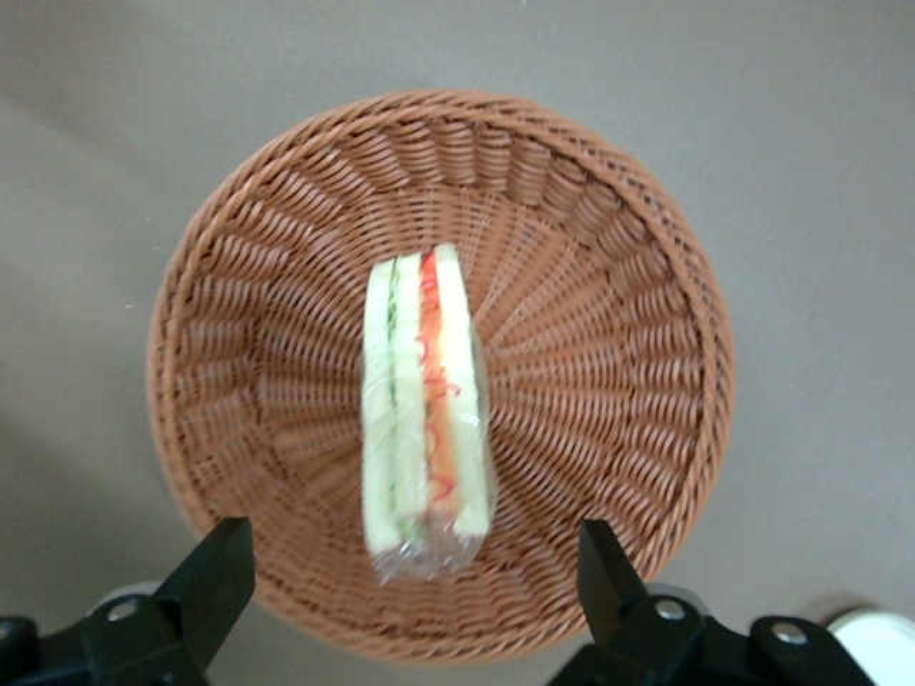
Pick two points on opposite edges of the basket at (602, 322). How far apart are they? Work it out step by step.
True span ≈ 28.8 cm
Opposite edges: (149, 377), (732, 377)
Apparent span = 732 - 149 = 583 px
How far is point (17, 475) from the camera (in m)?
0.340
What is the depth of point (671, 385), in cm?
29.0
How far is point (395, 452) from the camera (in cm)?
21.9
